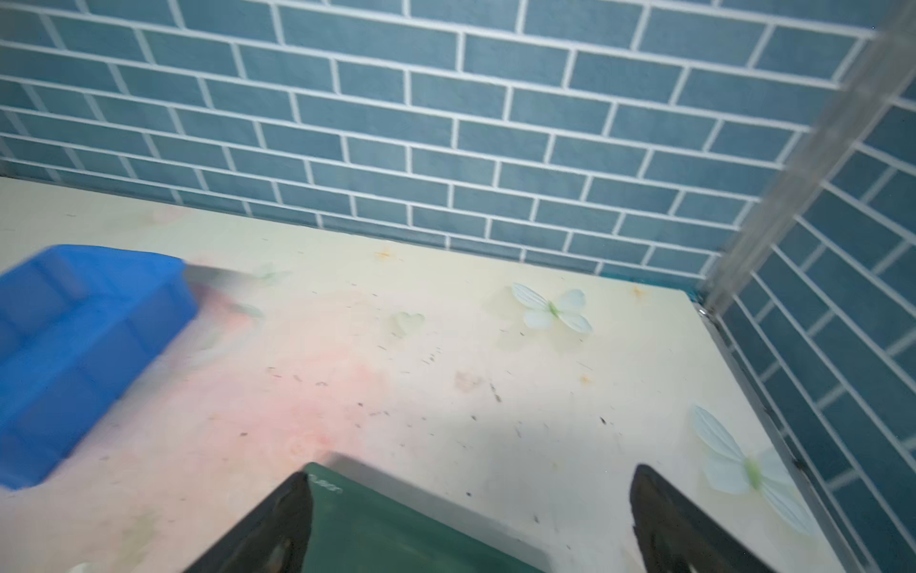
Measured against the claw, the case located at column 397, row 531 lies left.
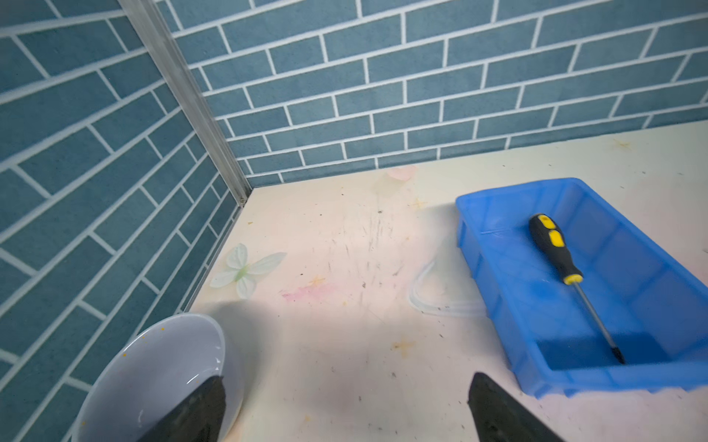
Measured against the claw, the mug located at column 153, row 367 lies left.
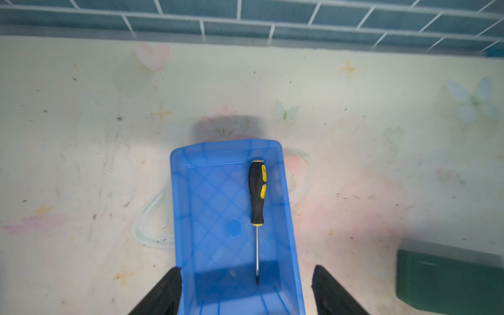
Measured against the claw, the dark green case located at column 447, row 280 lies right.
